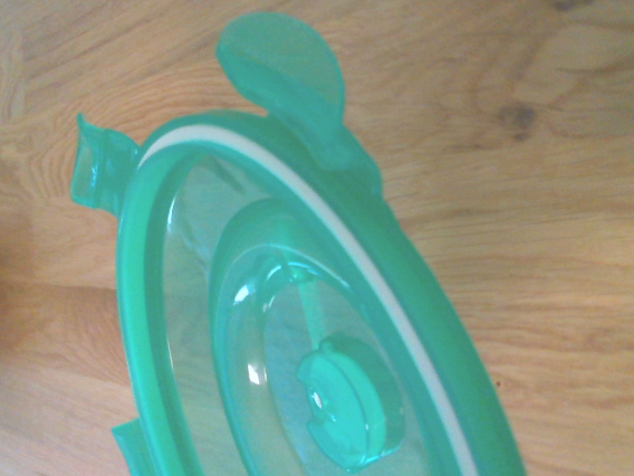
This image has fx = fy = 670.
Prompt: So how far is the surface at (604,441) from the surface at (392,216)? Tell me briefly.
Response: Roughly 9.0 cm in a straight line.

Prompt: So how far is the surface at (471,282) from the surface at (3,229)? Tell me briefly.
Response: Roughly 31.7 cm in a straight line.

Prompt: So how far is the surface at (526,316) from the surface at (578,212)? Tell me briefly.
Response: Roughly 3.4 cm in a straight line.

Prompt: Which is further into the scene, the surface at (3,229) or the surface at (578,212)? Tell me briefly.
Response: The surface at (3,229) is more distant.

Prompt: The surface at (59,40) or the surface at (471,282): which one is farther away from the camera? Tell me briefly.
Response: I'd go with the surface at (59,40).

Prompt: Which of the surface at (604,441) or the surface at (392,216) is the shorter distance from the camera? Tell me briefly.
Response: The surface at (604,441), I think.

Prompt: Estimate the camera's range to the surface at (526,316). Tell me briefly.
Response: Looks like 19.6 cm.

